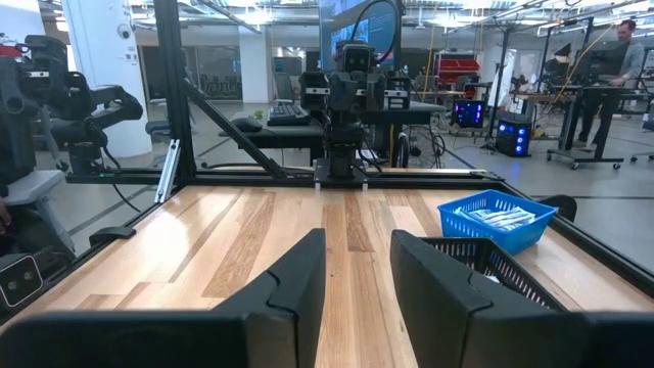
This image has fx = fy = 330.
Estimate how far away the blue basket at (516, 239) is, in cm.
46.8
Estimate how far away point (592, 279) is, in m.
0.429
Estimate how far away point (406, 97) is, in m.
0.603
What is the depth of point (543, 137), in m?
4.271
